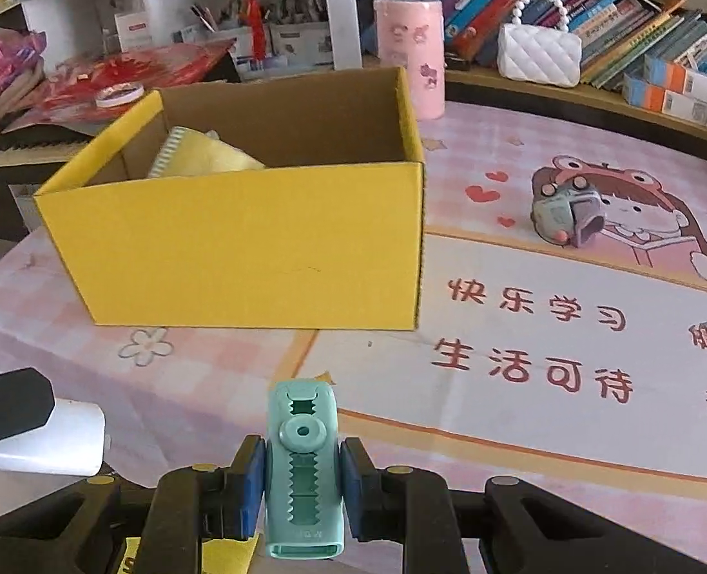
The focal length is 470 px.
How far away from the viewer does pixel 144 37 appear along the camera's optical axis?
84.2 centimetres

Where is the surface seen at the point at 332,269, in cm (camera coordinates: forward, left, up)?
(28.1, 1.2, 1.0)

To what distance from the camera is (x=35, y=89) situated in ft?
2.733

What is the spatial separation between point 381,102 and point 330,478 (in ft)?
1.214

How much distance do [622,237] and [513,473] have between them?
0.275 metres

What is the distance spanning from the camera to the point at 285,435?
0.393 feet

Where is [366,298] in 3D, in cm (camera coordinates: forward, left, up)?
(29.5, -0.8, -0.7)

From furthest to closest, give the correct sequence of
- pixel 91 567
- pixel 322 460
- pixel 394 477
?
1. pixel 322 460
2. pixel 394 477
3. pixel 91 567

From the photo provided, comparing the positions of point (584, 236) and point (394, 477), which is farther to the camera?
point (584, 236)

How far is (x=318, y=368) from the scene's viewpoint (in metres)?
0.291

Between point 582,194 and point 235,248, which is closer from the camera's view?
point 235,248

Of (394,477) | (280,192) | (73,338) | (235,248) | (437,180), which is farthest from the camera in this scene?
(437,180)

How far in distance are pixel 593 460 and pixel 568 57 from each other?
1.953 ft

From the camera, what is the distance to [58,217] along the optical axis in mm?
262

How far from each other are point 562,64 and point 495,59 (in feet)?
0.372

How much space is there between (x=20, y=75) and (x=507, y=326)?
3.756ft

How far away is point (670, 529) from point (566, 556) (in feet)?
0.704

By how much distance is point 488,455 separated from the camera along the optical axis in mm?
239

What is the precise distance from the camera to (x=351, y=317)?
30.6cm

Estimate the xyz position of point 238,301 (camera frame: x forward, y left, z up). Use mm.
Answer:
(300, 73, -9)

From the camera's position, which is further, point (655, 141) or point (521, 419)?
point (655, 141)

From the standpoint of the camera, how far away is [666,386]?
0.266 metres

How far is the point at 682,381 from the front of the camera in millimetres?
268
